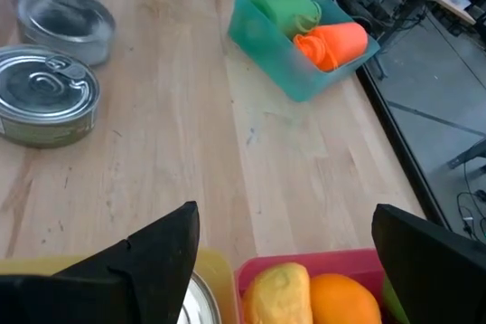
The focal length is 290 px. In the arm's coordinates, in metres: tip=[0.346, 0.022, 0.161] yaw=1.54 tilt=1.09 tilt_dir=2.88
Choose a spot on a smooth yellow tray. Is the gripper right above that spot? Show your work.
Smooth yellow tray: pixel (213, 270)
Going straight down, the gripper lands at: (209, 285)
Error right in the image: about 0.002 m
Error up in the image: about 0.010 m
Image right, in the arm's axes = (cos(yaw), sin(yaw)) = (cos(1.54), sin(1.54)) = (0.031, 1.000)
Image up, in the arm's axes = (-sin(yaw), cos(yaw)) = (-1.000, 0.031)
Move = error right * image right + error up * image up = 0.002 * (0.031, 1.000) + 0.010 * (-1.000, 0.031) = (-0.010, 0.002) m
Goal = tip + move = (0.346, 0.022) + (-0.010, 0.002) = (0.336, 0.024) m
Length of the move = sqrt((-0.010)^2 + 0.002^2) = 0.010 m
Lined up (within 0.02 m)? 0.010 < 0.02, so yes
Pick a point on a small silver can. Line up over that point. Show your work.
Small silver can: pixel (199, 312)
Going straight down, the gripper lands at: (209, 285)
Error right in the image: about -0.008 m
Error up in the image: about -0.019 m
Image right, in the arm's axes = (cos(yaw), sin(yaw)) = (cos(1.54), sin(1.54)) = (0.031, 1.000)
Image up, in the arm's axes = (-sin(yaw), cos(yaw)) = (-1.000, 0.031)
Move = error right * image right + error up * image up = -0.008 * (0.031, 1.000) + (-0.019) * (-1.000, 0.031) = (0.019, -0.009) m
Goal = tip + move = (0.346, 0.022) + (0.019, -0.009) = (0.365, 0.013) m
Length of the move = sqrt(0.019^2 + (-0.009)^2) = 0.021 m
Already lined up (within 0.02 m)? 0.021 >= 0.02, so no
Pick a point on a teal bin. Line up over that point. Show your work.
Teal bin: pixel (266, 44)
Going straight down, the gripper lands at: (209, 285)
Error right in the image: about 0.053 m
Error up in the image: about 0.352 m
Image right, in the arm's axes = (cos(yaw), sin(yaw)) = (cos(1.54), sin(1.54)) = (0.031, 1.000)
Image up, in the arm's axes = (-sin(yaw), cos(yaw)) = (-1.000, 0.031)
Move = error right * image right + error up * image up = 0.053 * (0.031, 1.000) + 0.352 * (-1.000, 0.031) = (-0.350, 0.064) m
Goal = tip + move = (0.346, 0.022) + (-0.350, 0.064) = (-0.004, 0.086) m
Length of the move = sqrt((-0.350)^2 + 0.064^2) = 0.356 m
Already lined up (within 0.02 m)? 0.356 >= 0.02, so no
